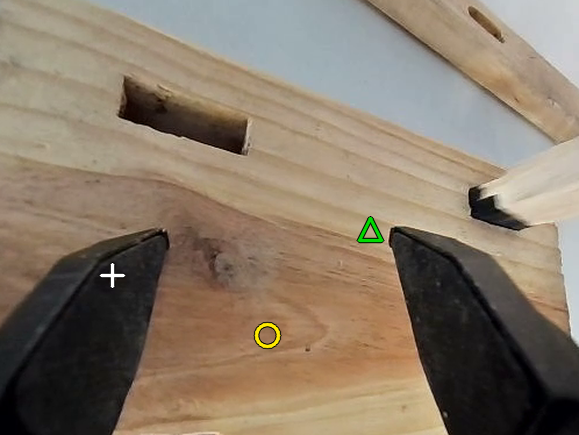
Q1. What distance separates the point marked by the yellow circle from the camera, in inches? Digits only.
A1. 4.2

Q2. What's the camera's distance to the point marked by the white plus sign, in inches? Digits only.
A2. 2.7

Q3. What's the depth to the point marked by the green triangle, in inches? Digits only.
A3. 5.3

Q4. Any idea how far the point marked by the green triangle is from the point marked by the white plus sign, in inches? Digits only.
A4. 3.7

